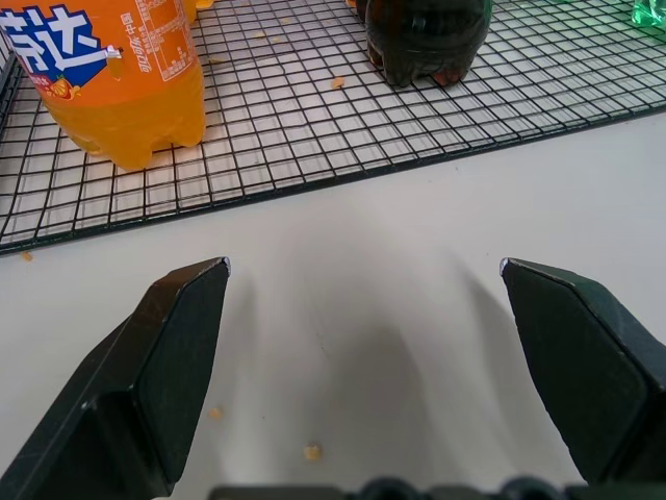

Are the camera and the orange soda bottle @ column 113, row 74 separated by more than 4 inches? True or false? true
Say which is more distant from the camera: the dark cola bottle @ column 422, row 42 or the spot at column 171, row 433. dark cola bottle @ column 422, row 42
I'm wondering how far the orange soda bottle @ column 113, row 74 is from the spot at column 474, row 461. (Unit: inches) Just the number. 6.7
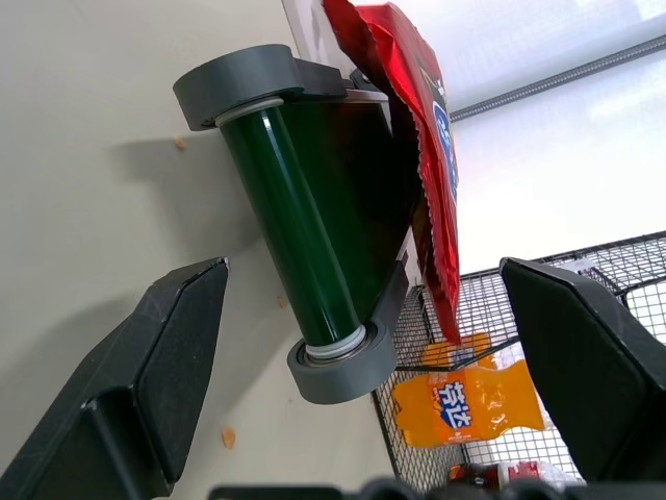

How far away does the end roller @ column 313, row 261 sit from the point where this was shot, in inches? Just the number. 5.3
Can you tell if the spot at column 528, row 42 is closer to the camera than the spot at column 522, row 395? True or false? false
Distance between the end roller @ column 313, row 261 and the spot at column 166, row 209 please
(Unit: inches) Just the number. 3.0
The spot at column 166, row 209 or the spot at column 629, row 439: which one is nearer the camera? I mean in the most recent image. spot at column 629, row 439
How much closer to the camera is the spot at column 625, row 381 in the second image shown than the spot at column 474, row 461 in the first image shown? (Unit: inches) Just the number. 1.7
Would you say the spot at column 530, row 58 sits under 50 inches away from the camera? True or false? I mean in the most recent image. true
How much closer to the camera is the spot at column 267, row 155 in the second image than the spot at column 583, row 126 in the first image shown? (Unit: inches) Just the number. 3.0
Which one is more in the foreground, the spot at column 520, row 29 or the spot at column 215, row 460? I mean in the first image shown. spot at column 215, row 460
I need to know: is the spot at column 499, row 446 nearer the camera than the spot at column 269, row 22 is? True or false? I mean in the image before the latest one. true
